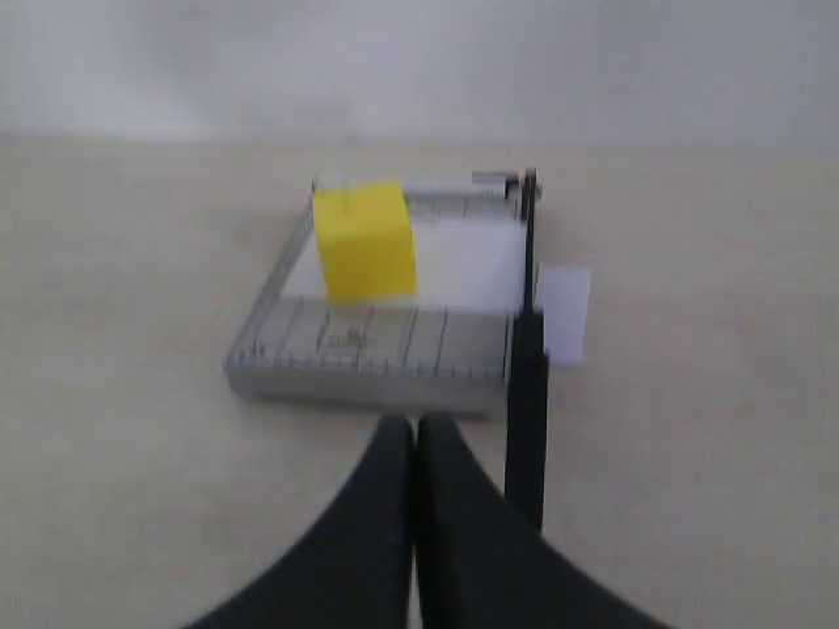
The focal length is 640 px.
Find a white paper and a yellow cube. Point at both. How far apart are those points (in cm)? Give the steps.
White paper: at (564, 287), depth ≈ 48.7 cm
Yellow cube: at (362, 223), depth ≈ 40.7 cm
Offset in the image plane ≈ 15.1 cm
Depth offset = 48.7 - 40.7 = 8.0 cm
Distance = √(offset in the image plane² + depth offset²) = √(15.1² + 8.0²) = 17.1 cm
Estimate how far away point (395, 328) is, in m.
0.413
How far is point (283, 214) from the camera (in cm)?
59.5
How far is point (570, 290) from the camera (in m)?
0.483
